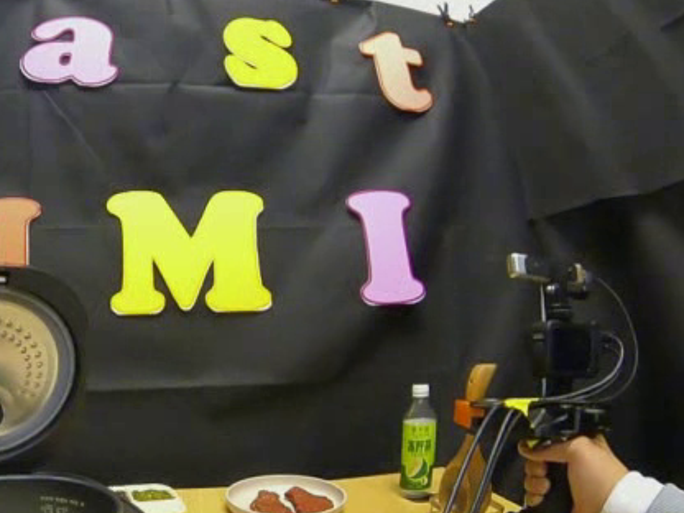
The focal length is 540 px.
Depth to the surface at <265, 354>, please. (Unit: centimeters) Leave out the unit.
112.6
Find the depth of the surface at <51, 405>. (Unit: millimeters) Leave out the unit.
488
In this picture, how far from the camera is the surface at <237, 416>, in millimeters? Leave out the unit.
1088
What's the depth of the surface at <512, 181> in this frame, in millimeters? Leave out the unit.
1317
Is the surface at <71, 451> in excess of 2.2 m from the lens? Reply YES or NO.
NO
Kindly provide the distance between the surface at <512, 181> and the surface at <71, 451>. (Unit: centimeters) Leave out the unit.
127.9
